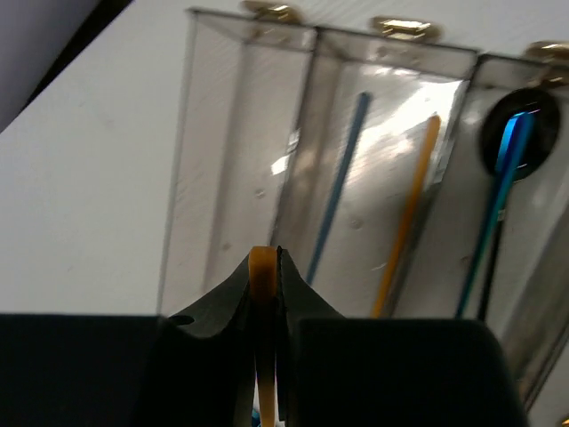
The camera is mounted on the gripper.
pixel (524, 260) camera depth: 218 mm
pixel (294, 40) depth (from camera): 234 mm
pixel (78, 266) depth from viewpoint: 378 mm
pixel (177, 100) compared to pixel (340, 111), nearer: pixel (340, 111)
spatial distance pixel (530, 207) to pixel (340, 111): 134 mm
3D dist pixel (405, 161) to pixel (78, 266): 351 mm
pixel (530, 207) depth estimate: 211 mm
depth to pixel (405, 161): 233 mm
